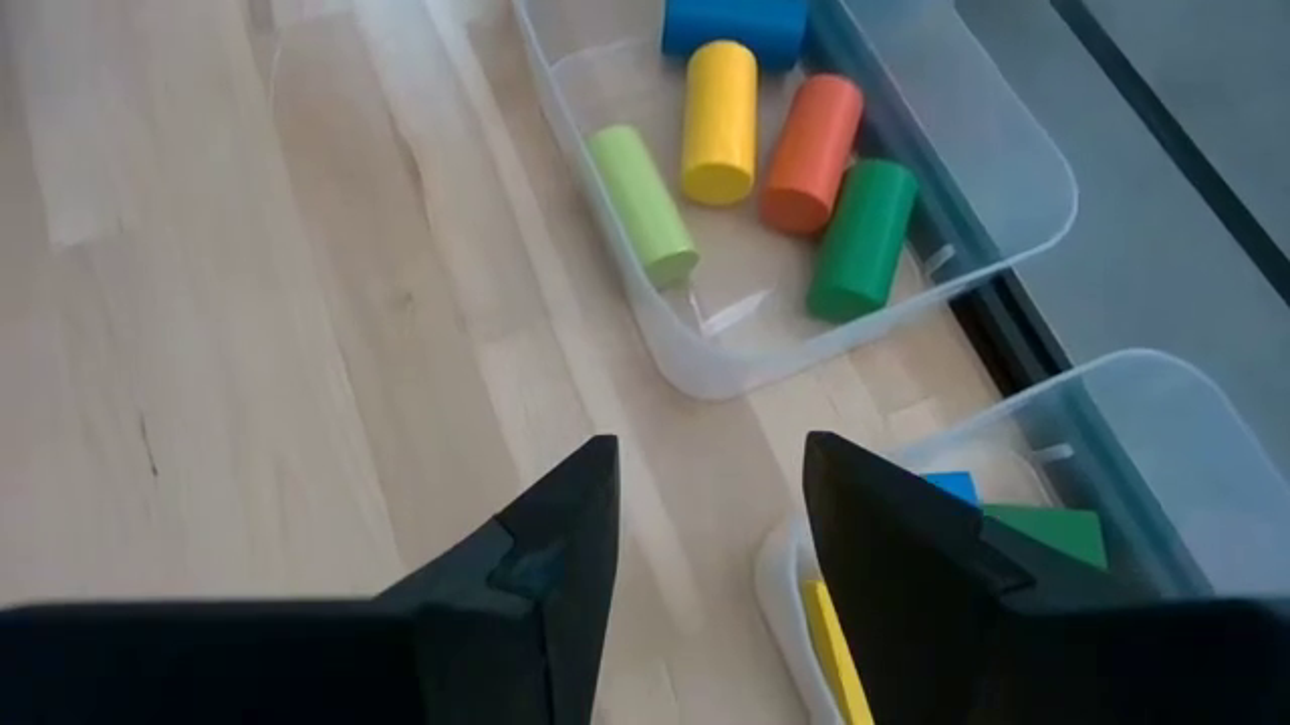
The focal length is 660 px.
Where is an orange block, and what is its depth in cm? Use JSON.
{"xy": [817, 137], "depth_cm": 26.6}
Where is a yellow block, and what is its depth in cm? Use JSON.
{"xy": [718, 150], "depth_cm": 26.1}
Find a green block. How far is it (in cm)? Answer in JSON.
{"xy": [1059, 526], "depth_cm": 23.4}
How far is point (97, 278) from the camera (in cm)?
26.0
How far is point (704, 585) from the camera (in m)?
0.24
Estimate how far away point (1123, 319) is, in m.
1.29
